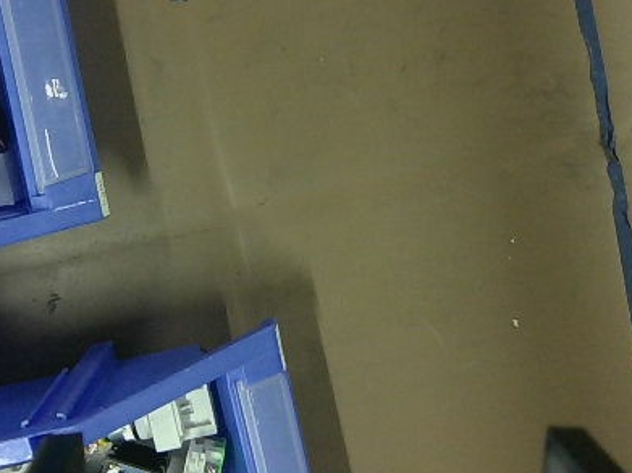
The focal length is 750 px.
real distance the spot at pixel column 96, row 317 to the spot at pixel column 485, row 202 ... 0.247 metres
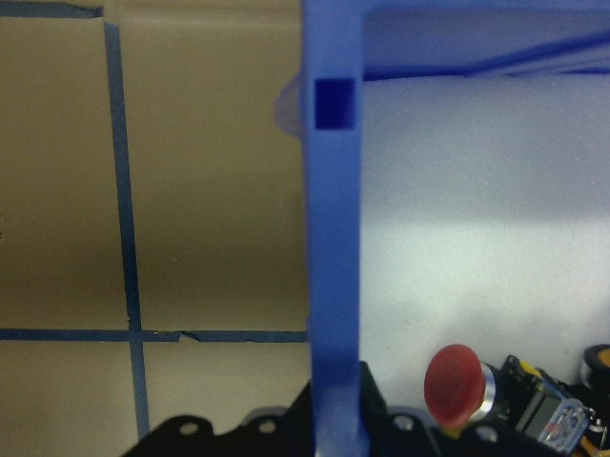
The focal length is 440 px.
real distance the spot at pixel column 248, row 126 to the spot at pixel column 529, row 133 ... 0.181 metres
